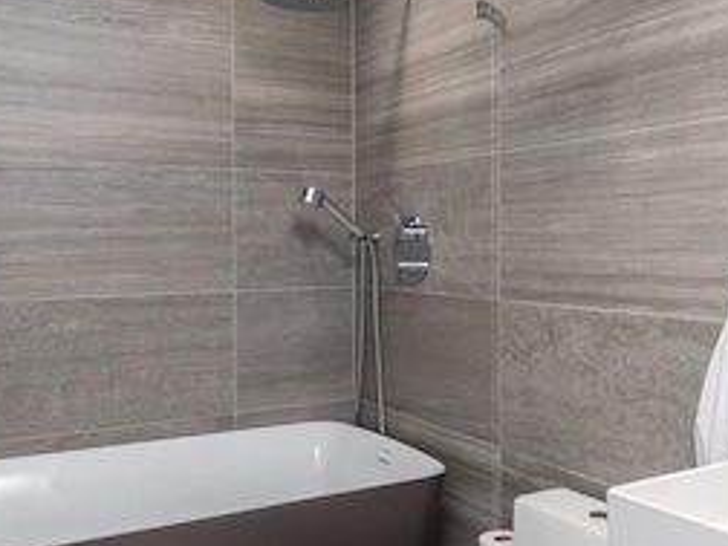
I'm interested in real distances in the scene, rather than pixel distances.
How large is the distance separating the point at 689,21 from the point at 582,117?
371mm

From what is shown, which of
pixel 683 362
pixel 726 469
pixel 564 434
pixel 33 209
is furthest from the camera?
pixel 33 209

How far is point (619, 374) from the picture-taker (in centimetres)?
199

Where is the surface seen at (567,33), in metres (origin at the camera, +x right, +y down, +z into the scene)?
(0.55, -0.64, 2.12)

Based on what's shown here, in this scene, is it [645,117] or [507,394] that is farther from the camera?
[507,394]

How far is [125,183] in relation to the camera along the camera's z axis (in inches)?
106

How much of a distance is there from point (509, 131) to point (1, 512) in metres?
1.90

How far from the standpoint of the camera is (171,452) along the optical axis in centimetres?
272

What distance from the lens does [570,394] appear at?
83.9 inches

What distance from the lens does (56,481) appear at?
2543 mm

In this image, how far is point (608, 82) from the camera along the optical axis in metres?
1.99

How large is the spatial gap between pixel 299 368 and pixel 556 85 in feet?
4.72

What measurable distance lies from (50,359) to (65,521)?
0.51 m

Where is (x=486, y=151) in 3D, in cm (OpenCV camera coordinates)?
(38, -37, 242)

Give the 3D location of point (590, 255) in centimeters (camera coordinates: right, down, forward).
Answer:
(59, -5, 205)

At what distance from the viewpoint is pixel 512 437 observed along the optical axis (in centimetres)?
234

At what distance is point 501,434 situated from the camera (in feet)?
7.82

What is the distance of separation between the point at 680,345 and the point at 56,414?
1.89m

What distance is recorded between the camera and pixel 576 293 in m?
2.10

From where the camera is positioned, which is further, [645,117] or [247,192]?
[247,192]

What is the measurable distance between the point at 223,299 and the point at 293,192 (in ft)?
1.56

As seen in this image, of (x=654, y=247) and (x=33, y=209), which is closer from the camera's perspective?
(x=654, y=247)

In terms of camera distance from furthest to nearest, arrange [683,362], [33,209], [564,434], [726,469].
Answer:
[33,209]
[564,434]
[683,362]
[726,469]
